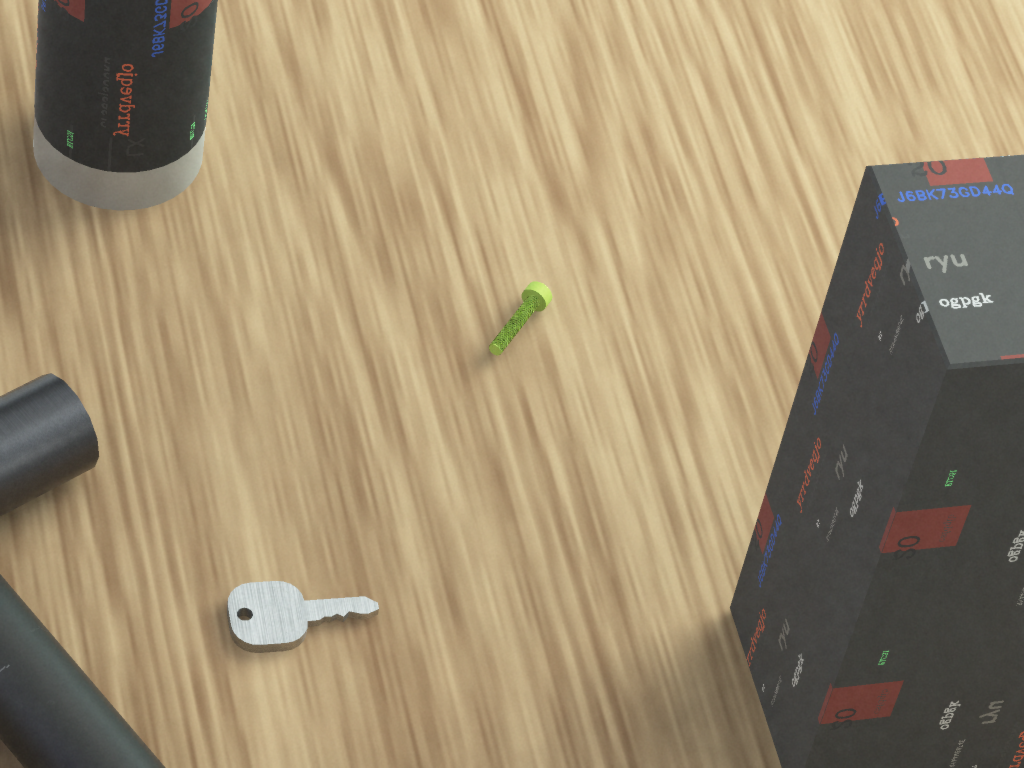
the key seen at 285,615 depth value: 0.832 meters
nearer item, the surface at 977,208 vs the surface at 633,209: The surface at 977,208
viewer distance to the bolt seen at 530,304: 0.908 meters
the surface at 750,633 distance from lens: 0.841 meters
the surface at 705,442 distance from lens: 0.892 meters
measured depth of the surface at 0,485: 0.826 meters
